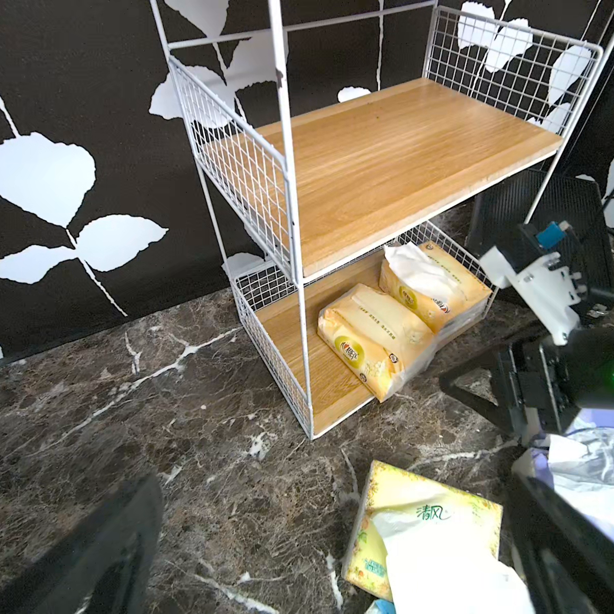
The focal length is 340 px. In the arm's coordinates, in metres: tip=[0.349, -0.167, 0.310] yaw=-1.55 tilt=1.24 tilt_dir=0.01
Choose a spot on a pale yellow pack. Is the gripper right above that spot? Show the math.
Pale yellow pack: pixel (381, 340)
Where the gripper would land: (334, 603)
Error right in the picture ~ 0.052 m
Error up in the picture ~ 0.213 m
Picture right, in the arm's axes = (cos(yaw), sin(yaw)) = (cos(-1.55), sin(-1.55)) = (0.021, -1.000)
Picture up, in the arm's axes = (-sin(yaw), cos(yaw)) = (1.000, 0.021)
Move = error right * picture right + error up * picture up = 0.052 * (0.021, -1.000) + 0.213 * (1.000, 0.021) = (0.214, -0.048) m
Goal = tip + move = (0.349, -0.167) + (0.214, -0.048) = (0.563, -0.215) m
Distance to move = sqrt(0.214**2 + (-0.048)**2) = 0.219 m
Lined up (within 0.02 m)? 0.219 >= 0.02, so no
